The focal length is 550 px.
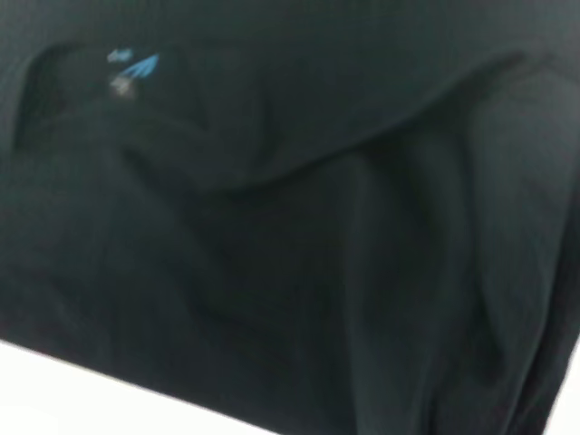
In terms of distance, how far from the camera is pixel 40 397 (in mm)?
305

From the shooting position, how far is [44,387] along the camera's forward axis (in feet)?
1.003

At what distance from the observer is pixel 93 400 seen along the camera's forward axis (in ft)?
0.952

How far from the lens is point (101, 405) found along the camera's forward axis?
0.942 ft
